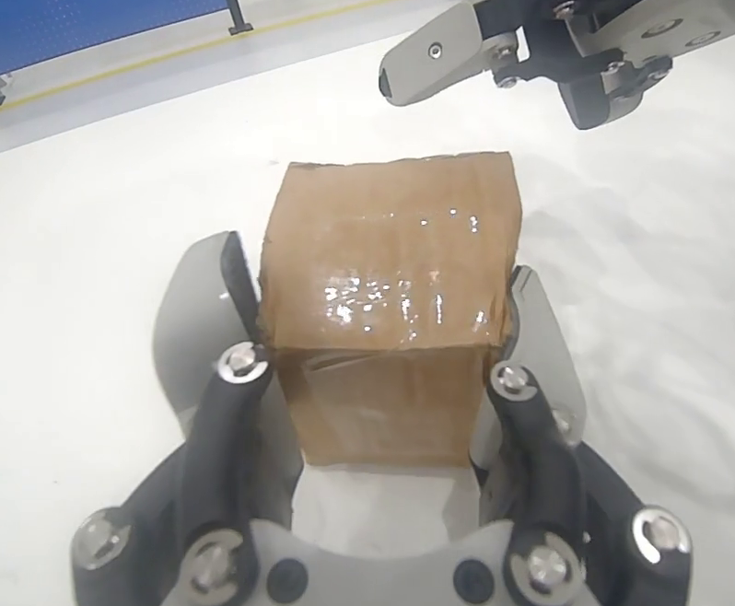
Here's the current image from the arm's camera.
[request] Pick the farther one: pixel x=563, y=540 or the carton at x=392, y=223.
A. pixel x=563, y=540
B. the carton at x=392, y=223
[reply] B
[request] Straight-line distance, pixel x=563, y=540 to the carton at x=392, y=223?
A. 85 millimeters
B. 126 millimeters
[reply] A
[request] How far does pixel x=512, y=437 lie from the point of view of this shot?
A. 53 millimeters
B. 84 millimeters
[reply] B
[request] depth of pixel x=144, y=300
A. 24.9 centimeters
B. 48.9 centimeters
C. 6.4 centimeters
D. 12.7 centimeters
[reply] A
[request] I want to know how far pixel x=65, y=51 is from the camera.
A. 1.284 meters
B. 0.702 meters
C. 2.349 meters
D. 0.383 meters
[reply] C
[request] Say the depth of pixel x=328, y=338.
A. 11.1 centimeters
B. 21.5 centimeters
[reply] A
